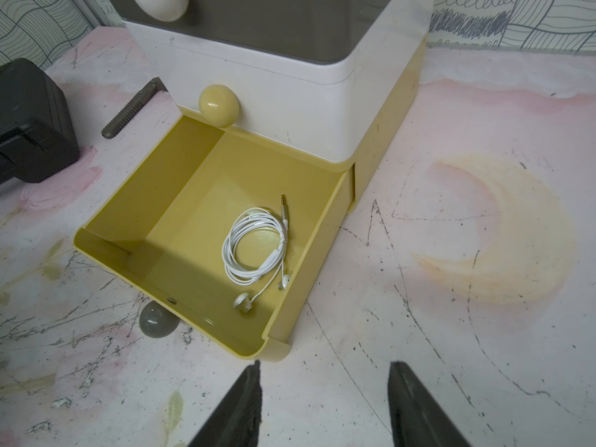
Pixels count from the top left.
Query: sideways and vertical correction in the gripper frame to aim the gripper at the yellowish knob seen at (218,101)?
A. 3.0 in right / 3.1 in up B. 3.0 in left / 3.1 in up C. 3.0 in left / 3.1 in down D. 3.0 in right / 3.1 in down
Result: B
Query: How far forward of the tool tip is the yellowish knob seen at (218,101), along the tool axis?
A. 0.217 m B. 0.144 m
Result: B
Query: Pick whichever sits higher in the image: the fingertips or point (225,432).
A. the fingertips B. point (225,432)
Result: A
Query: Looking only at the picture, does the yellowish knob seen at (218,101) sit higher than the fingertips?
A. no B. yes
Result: B
